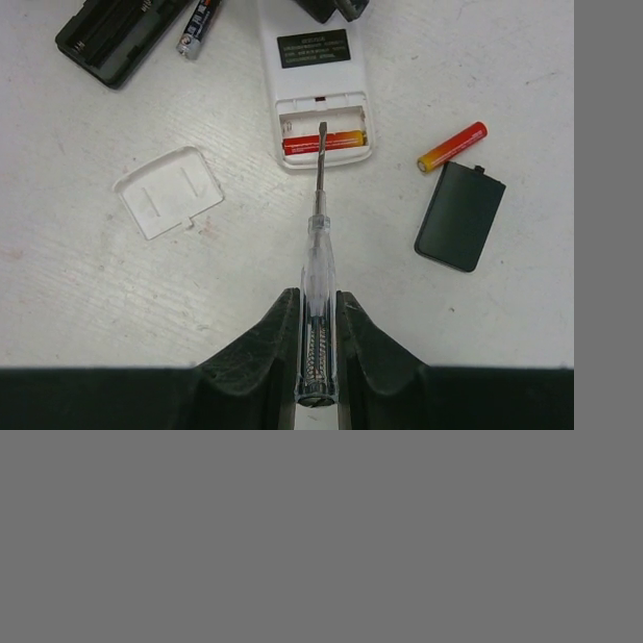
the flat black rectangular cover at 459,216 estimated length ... 0.060 m
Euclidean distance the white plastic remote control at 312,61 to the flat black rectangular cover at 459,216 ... 0.117 m
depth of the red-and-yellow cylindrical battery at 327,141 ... 0.217 m
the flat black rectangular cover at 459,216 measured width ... 0.038 m
